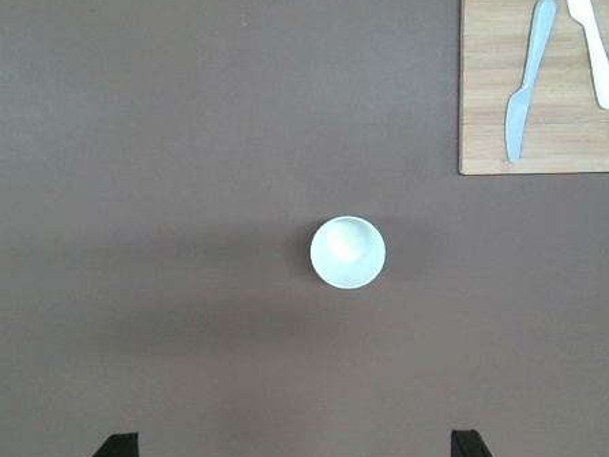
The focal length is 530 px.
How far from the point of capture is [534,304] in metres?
0.610

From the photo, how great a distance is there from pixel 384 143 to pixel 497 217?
0.156 meters

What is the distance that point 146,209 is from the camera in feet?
2.071

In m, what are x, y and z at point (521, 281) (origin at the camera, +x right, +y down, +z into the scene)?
(0.256, 0.063, 0.607)

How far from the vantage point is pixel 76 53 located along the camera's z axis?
61.2cm

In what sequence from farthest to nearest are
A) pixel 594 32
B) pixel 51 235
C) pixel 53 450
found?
pixel 53 450, pixel 51 235, pixel 594 32

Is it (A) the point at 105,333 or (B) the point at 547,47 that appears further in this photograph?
(A) the point at 105,333

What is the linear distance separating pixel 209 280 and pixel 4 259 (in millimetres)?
252

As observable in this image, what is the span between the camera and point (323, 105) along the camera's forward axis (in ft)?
1.962

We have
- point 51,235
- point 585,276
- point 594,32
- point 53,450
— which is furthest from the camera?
point 53,450

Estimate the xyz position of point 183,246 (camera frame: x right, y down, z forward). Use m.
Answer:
(-0.143, 0.021, 0.634)

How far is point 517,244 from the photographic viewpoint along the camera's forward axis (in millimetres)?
602

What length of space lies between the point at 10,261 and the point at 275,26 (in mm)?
423

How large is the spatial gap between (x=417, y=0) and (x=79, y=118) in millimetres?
403

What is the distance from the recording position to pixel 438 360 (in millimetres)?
629

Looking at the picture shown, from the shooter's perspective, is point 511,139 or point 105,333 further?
point 105,333

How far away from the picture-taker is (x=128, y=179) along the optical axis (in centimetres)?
62.8

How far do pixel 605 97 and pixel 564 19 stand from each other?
0.095m

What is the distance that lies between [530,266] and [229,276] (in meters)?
0.356

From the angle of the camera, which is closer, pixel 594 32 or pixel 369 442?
pixel 594 32

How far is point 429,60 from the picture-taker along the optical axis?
581 millimetres

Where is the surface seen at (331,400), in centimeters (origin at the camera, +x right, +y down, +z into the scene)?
(3.4, 21.4, 64.7)

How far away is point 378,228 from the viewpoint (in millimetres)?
613
